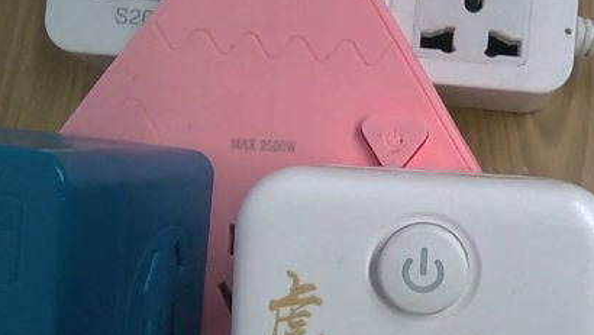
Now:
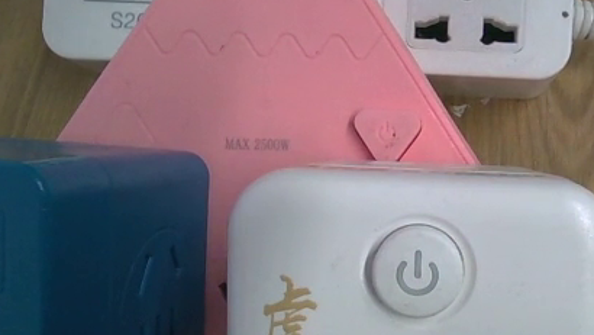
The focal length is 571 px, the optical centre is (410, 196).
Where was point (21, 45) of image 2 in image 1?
out of view
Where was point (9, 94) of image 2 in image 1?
out of view
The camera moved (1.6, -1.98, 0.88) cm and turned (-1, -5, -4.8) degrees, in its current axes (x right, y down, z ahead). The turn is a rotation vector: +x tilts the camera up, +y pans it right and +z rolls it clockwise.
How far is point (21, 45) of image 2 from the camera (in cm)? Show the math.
In image 1: out of view, so can't triangulate
Depth ≈ 20.5 cm
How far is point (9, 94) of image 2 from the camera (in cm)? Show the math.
In image 1: out of view, so can't triangulate
Depth ≈ 19.8 cm
